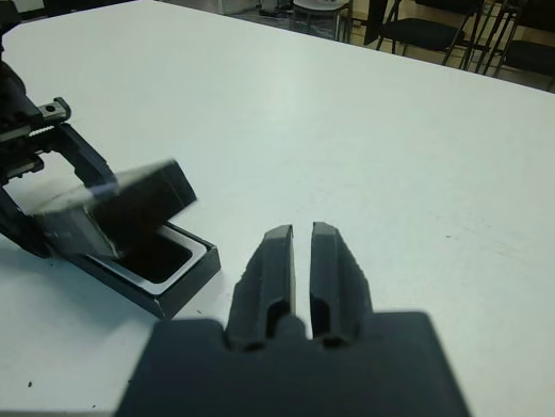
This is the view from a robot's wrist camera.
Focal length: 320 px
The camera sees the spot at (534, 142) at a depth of 0.366 metres.
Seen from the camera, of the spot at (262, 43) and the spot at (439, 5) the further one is the spot at (439, 5).
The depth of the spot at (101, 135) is 0.354 metres.
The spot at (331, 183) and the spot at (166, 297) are 0.178 metres apart.
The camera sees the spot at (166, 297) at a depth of 0.178 metres.
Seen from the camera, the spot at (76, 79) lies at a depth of 0.473 metres.
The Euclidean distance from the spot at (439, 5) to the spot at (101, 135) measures 2.908 metres.
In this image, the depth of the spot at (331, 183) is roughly 0.295 metres.
